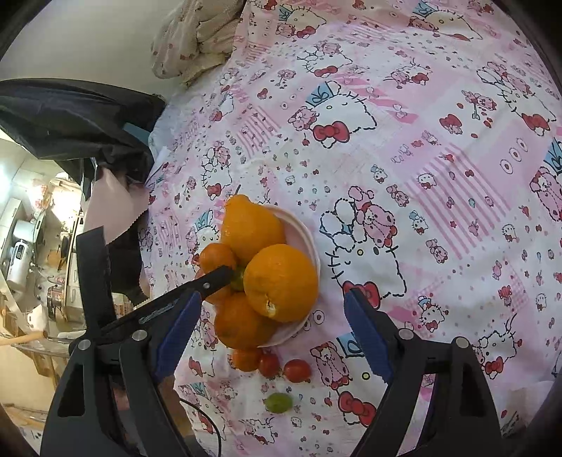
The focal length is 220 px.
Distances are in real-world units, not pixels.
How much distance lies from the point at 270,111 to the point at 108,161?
1.976 feet

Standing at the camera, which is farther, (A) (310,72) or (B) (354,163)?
(A) (310,72)

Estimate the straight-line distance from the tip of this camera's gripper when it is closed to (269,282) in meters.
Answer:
0.071

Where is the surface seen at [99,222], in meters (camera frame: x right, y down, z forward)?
(-0.502, -0.032, 0.483)

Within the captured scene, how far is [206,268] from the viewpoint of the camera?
24.3 centimetres

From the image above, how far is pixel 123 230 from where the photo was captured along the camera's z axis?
486mm

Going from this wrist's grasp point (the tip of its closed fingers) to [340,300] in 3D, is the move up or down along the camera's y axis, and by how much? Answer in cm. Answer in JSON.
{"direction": "down", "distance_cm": 4.1}

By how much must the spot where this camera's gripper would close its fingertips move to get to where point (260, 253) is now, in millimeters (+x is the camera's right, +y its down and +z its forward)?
(-14, -16, 95)

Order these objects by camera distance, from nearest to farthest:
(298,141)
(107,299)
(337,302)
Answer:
(107,299)
(337,302)
(298,141)

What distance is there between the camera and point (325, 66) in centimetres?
30.2

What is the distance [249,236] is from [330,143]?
166mm

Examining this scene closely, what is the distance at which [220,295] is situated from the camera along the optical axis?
0.267 m

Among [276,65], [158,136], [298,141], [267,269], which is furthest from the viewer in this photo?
[158,136]

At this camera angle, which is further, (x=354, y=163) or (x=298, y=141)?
(x=298, y=141)

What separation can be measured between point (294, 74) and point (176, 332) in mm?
453

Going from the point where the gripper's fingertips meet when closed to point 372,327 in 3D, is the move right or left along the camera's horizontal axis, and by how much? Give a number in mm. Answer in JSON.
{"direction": "right", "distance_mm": 40}

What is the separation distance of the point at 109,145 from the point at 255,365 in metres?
0.795

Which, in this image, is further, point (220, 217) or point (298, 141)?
point (220, 217)

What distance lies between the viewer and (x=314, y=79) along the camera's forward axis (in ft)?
1.021

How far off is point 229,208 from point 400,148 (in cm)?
22.7

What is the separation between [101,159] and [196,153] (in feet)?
1.357

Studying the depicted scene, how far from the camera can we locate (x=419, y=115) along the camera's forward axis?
19.0 centimetres

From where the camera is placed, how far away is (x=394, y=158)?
21.0 cm

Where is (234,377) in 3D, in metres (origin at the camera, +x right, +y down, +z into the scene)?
(-0.063, 0.236, 0.297)

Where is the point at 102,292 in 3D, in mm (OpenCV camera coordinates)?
(-127, 44, 120)

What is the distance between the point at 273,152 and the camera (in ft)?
1.139

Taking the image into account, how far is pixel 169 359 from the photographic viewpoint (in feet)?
0.225
